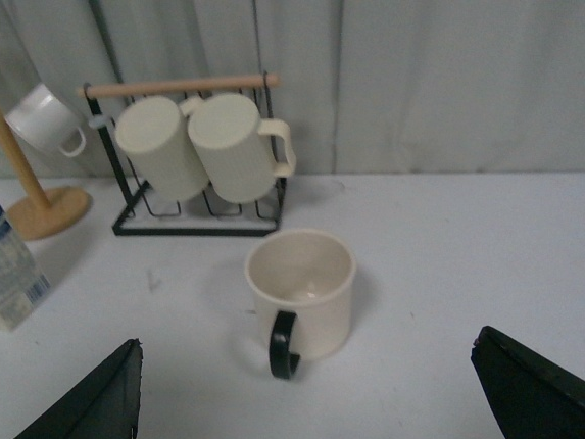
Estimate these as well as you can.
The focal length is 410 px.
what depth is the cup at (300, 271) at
~0.411 meters

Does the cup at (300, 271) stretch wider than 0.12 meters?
no

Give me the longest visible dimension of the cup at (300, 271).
~0.119 meters

